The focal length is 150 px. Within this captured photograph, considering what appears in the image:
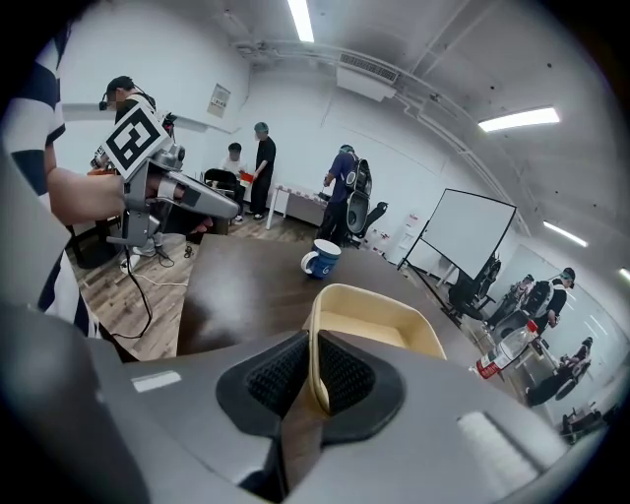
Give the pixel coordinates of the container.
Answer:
(384, 330)

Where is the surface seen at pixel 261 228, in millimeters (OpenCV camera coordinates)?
(-908, -418, 2424)

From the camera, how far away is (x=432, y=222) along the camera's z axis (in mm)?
2018

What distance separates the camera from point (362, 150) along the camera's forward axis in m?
2.558

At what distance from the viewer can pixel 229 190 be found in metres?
1.992

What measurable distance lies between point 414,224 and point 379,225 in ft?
2.548

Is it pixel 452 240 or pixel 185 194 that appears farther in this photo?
pixel 452 240

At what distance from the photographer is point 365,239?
3210 mm

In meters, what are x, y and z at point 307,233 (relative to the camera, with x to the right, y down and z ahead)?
(-0.147, -0.395, 2.963)

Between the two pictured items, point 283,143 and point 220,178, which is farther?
point 283,143

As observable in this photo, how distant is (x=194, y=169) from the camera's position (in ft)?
6.811

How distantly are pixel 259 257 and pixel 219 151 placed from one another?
344.8cm

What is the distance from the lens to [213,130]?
6.489 feet

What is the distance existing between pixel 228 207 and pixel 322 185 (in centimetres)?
306.4

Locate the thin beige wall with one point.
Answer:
(313, 324)

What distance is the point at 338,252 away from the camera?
0.380m

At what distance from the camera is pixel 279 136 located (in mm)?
2517

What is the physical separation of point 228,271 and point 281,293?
0.134m

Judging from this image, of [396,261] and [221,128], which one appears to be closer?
[221,128]
